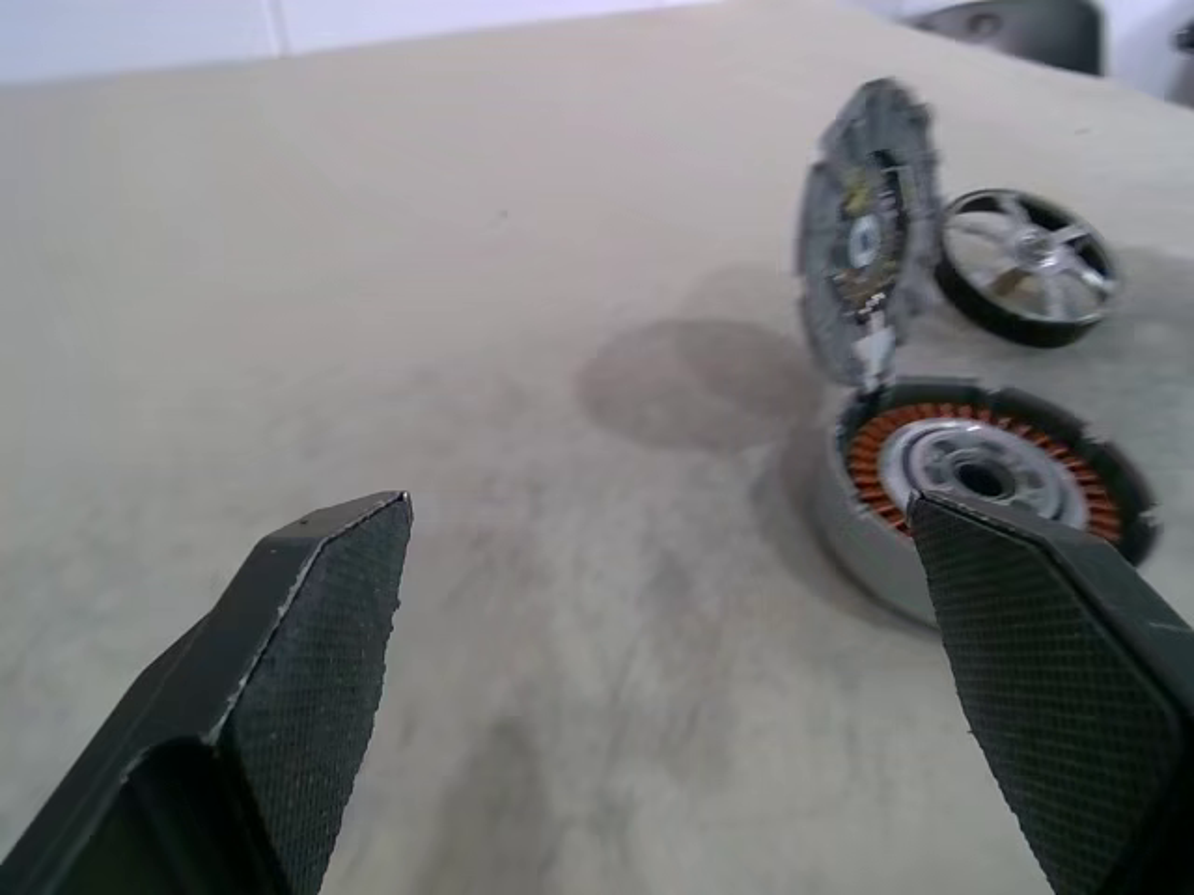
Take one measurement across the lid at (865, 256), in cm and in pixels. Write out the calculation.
Physical size ≈ 8.8 cm
Edge pixels: (846, 383), (893, 81)
Apparent size = √((893 - 846)² + (383 - 81)²) = 306 px
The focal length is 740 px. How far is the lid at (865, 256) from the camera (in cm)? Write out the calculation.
Depth = focal length × physical size / apparent size = 740 × 8.8 / 306 = 21.3 cm
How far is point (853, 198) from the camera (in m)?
0.209
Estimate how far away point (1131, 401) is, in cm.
27.8
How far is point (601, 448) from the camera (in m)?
0.247
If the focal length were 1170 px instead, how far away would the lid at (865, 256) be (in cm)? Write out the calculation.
Depth = focal length × physical size / apparent size = 1170 × 8.8 / 306 = 33.6 cm
